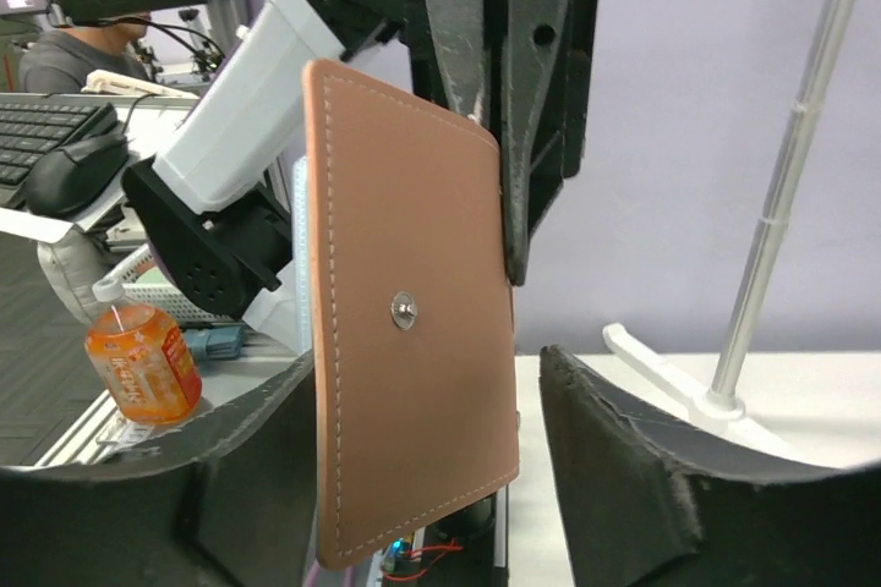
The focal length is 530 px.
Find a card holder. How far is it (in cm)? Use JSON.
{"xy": [410, 284], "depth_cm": 12.3}
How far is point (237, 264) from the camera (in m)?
0.394
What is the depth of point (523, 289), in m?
0.750
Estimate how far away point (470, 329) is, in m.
0.143
